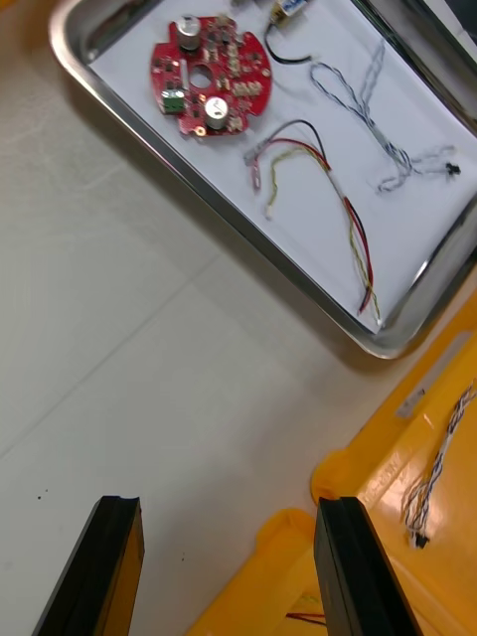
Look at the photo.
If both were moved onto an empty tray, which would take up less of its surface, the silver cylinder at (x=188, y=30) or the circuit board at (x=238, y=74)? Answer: the silver cylinder
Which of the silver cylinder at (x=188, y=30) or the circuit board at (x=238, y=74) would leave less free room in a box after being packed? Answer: the circuit board
